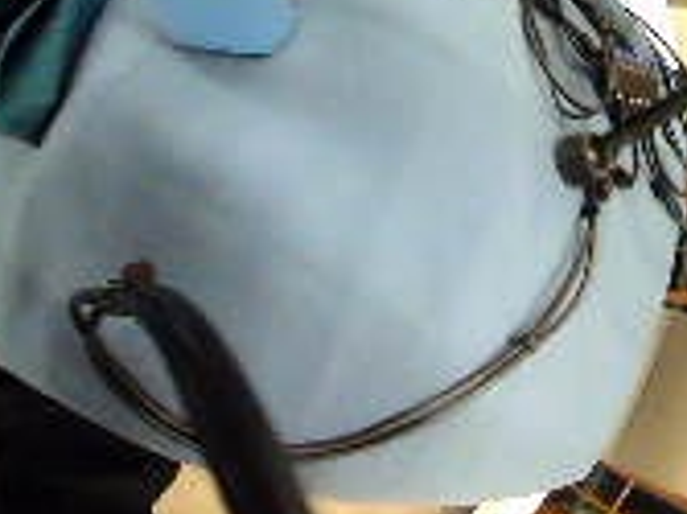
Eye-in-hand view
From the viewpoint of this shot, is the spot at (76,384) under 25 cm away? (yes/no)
yes
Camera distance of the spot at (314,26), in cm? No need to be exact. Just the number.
14
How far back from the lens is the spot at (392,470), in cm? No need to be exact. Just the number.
15
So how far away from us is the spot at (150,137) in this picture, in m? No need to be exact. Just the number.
0.12
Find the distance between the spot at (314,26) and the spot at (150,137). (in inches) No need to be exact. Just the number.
4
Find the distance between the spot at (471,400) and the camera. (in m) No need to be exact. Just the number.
0.16
